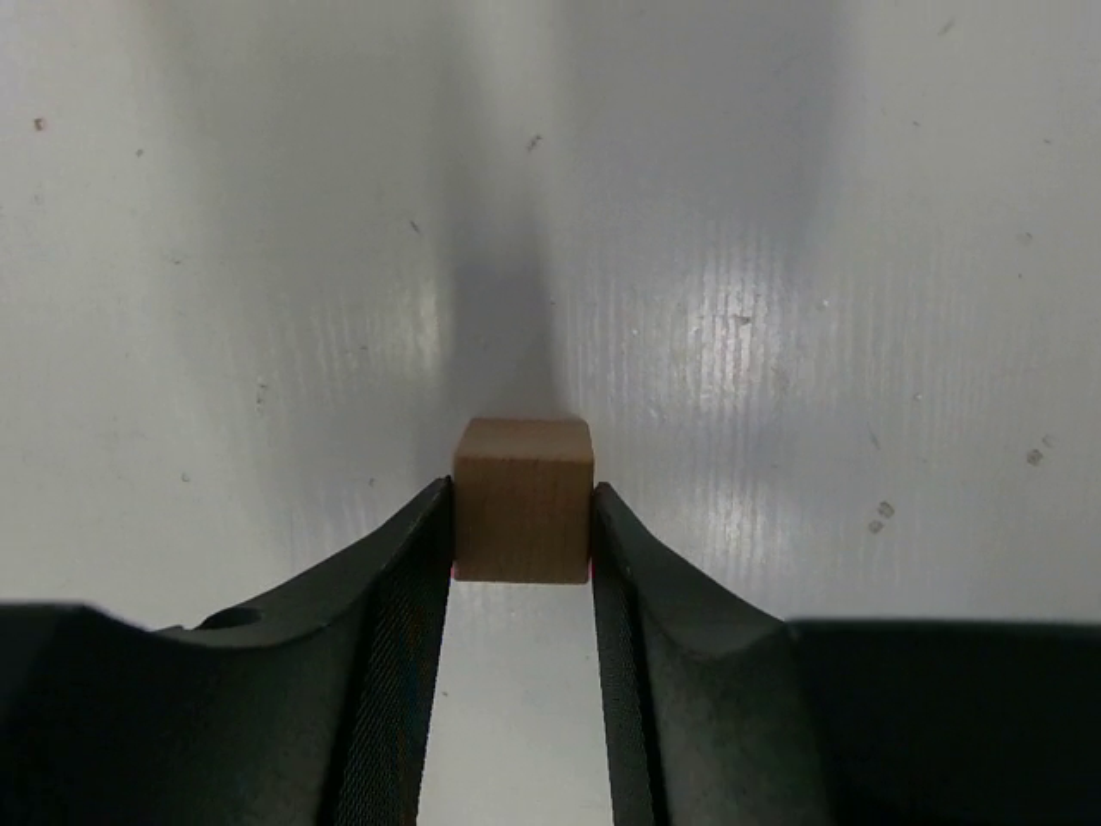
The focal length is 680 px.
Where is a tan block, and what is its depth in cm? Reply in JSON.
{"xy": [523, 499], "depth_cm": 14.2}
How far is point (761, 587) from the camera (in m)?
0.178
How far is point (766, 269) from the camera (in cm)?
15.6
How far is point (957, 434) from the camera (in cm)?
16.6
